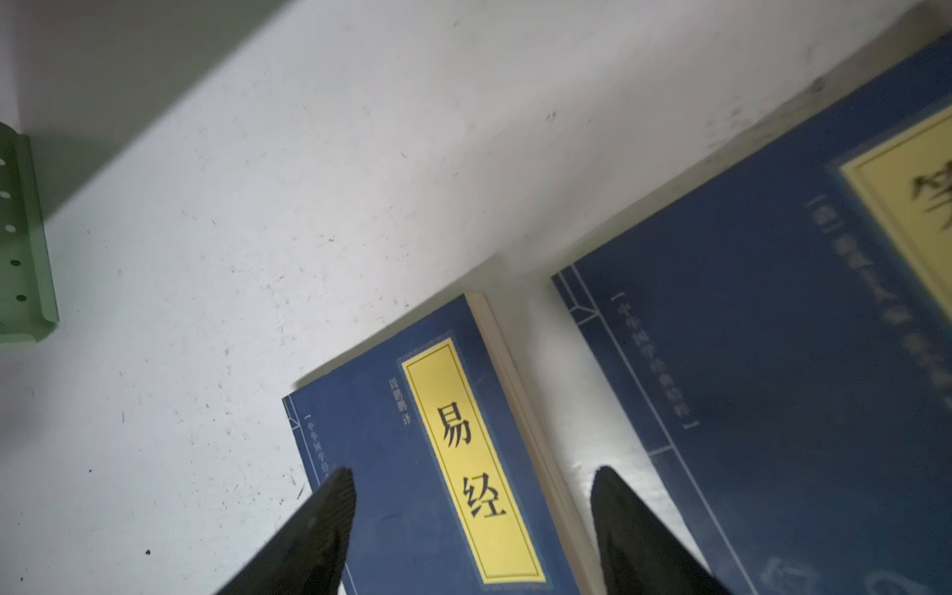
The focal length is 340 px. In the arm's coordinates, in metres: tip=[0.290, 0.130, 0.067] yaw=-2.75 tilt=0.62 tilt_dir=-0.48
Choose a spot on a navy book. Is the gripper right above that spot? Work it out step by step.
Navy book: pixel (761, 311)
Spot straight below the gripper: (513, 429)
Offset right in the image: about 0.079 m
Offset up in the image: about 0.044 m
Image right, in the arm's axes = (cos(yaw), sin(yaw)) = (cos(-2.75), sin(-2.75)) = (-0.924, -0.382)
Image up, in the arm's axes = (-sin(yaw), cos(yaw)) = (0.382, -0.924)
Move = offset right * image right + offset up * image up = 0.079 * (-0.924, -0.382) + 0.044 * (0.382, -0.924) = (-0.056, -0.071) m
New position = tip + move = (0.290, 0.130) + (-0.056, -0.071) = (0.234, 0.059) m
Length of the move = sqrt((-0.056)^2 + (-0.071)^2) = 0.090 m
Lined up (within 0.02 m)? 0.090 >= 0.02, so no
